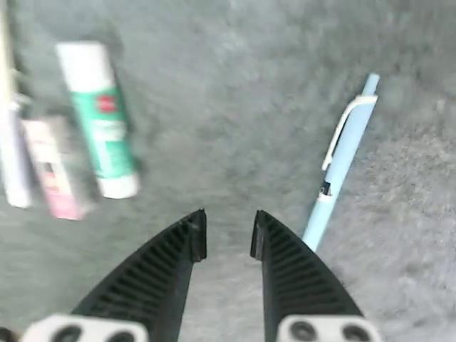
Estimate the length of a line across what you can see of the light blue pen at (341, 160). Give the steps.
True size ≈ 1.5 cm
Edge pixels: (326, 155), (350, 164)
Size in pixels = √((350 - 326)² + (164 - 155)²) = 26 px
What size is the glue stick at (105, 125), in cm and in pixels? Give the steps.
True size ≈ 8.6 cm
Edge pixels: (79, 41), (128, 197)
Size in pixels = √((128 - 79)² + (197 - 41)²) = 164 px
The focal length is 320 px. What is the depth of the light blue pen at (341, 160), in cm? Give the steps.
Depth = focal length × true size / size in pixels = 320 × 1.5 / 26 = 18.5 cm
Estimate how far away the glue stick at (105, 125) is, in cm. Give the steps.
Depth = focal length × true size / size in pixels = 320 × 8.6 / 164 = 16.8 cm
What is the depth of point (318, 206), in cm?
20.8
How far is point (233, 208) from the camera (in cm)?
21.1
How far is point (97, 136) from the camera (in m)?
0.172
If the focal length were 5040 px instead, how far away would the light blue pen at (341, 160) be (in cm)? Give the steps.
Depth = focal length × true size / size in pixels = 5040 × 1.5 / 26 = 290.8 cm
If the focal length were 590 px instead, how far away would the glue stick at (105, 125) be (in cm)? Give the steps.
Depth = focal length × true size / size in pixels = 590 × 8.6 / 164 = 30.9 cm
